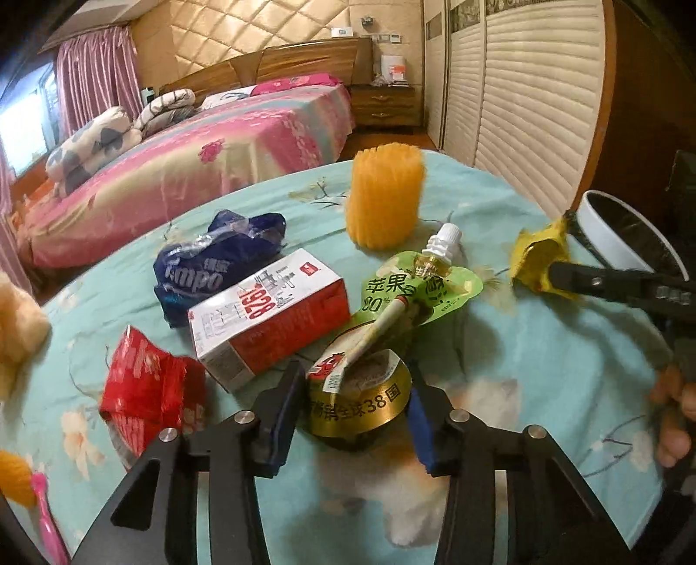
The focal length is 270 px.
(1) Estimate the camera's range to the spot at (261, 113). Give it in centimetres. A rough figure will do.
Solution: Approximately 66 centimetres
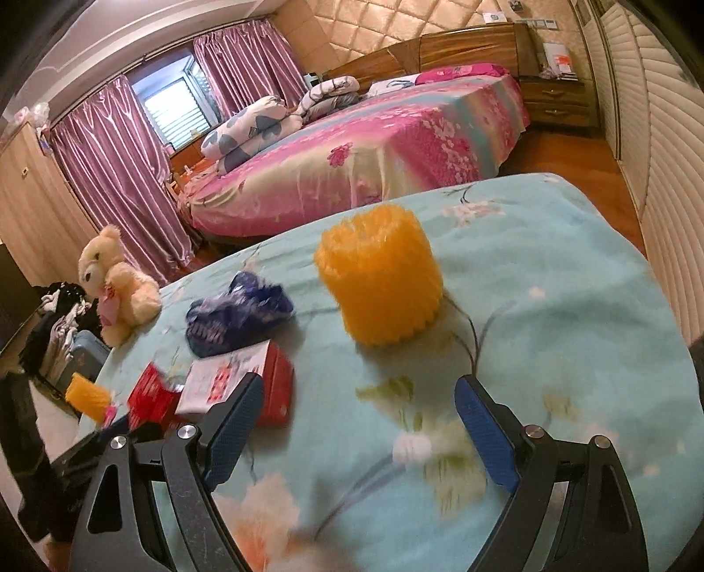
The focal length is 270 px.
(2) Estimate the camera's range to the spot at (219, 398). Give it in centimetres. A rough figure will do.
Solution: Approximately 14 centimetres
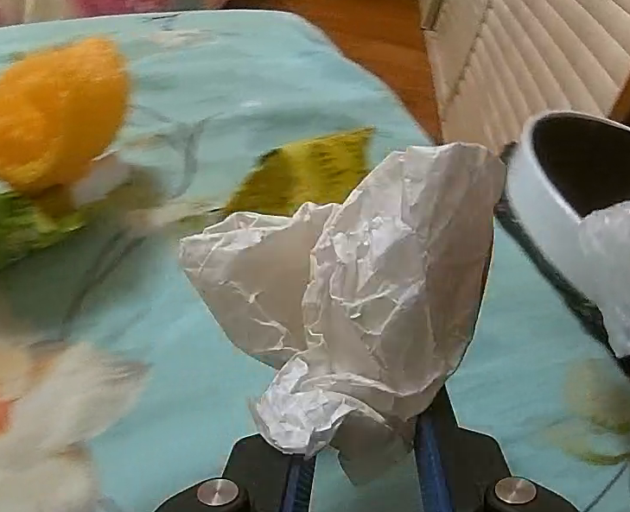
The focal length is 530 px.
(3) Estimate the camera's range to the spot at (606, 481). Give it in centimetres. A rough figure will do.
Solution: Approximately 17 centimetres
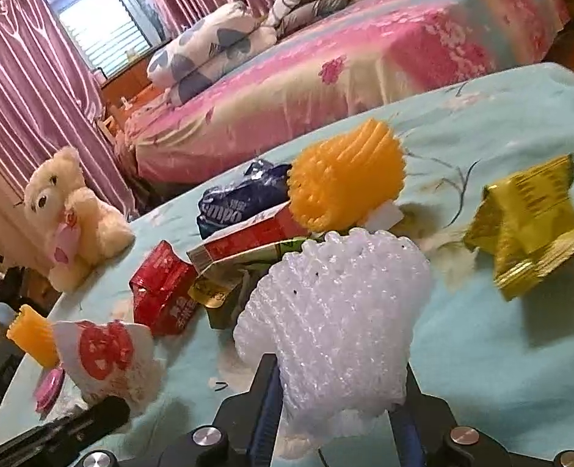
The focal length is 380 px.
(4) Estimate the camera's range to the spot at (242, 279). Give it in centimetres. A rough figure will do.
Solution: Approximately 24 centimetres
